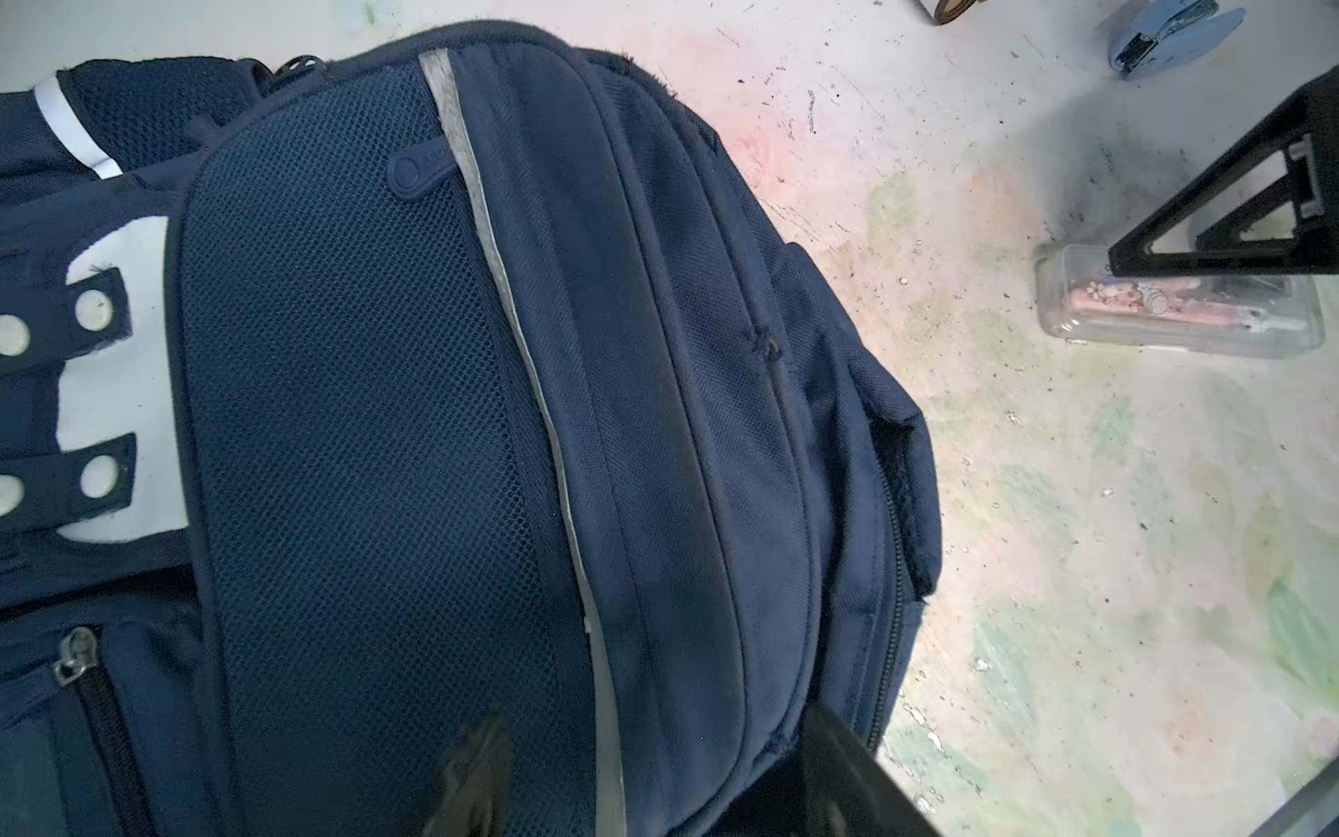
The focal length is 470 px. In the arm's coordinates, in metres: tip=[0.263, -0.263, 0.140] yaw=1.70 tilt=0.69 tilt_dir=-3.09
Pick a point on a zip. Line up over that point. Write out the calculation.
Zip: pixel (109, 745)
Spot straight below the gripper: (639, 679)
Error right in the image ≈ -0.174 m
Error up in the image ≈ -0.023 m
Image right, in the arm's axes = (cos(yaw), sin(yaw)) = (cos(1.70), sin(1.70)) = (-0.129, 0.992)
Image up, in the arm's axes = (-sin(yaw), cos(yaw)) = (-0.992, -0.129)
Move = error right × image right + error up × image up = -0.174 × (-0.129, 0.992) + (-0.023) × (-0.992, -0.129) = (0.045, -0.170) m
New position = tip + move = (0.263, -0.263) + (0.045, -0.170) = (0.308, -0.433) m
Distance to move = √(0.045² + (-0.170)²) = 0.176 m
Already lined up (within 0.02 m)? 0.176 ≥ 0.02, so no
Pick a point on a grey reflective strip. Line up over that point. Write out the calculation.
Grey reflective strip: pixel (607, 768)
Spot straight below the gripper: (639, 679)
Error right in the image ≈ -0.008 m
Error up in the image ≈ -0.022 m
Image right, in the arm's axes = (cos(yaw), sin(yaw)) = (cos(1.70), sin(1.70)) = (-0.129, 0.992)
Image up, in the arm's axes = (-sin(yaw), cos(yaw)) = (-0.992, -0.129)
Move = error right × image right + error up × image up = -0.008 × (-0.129, 0.992) + (-0.022) × (-0.992, -0.129) = (0.023, -0.005) m
New position = tip + move = (0.263, -0.263) + (0.023, -0.005) = (0.286, -0.268) m
Distance to move = √(0.023² + (-0.005)²) = 0.024 m
Already lined up (within 0.02 m)? 0.024 ≥ 0.02, so no
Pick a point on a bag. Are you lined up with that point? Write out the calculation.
Bag: pixel (457, 434)
Spot straight below the gripper: (639, 679)
Error right in the image ≈ -0.055 m
Error up in the image ≈ 0.066 m
Image right, in the arm's axes = (cos(yaw), sin(yaw)) = (cos(1.70), sin(1.70)) = (-0.129, 0.992)
Image up, in the arm's axes = (-sin(yaw), cos(yaw)) = (-0.992, -0.129)
Move = error right × image right + error up × image up = -0.055 × (-0.129, 0.992) + 0.066 × (-0.992, -0.129) = (-0.058, -0.063) m
New position = tip + move = (0.263, -0.263) + (-0.058, -0.063) = (0.205, -0.326) m
Distance to move = √((-0.058)² + (-0.063)²) = 0.086 m
Lined up (within 0.02 m)? 0.086 ≥ 0.02, so no
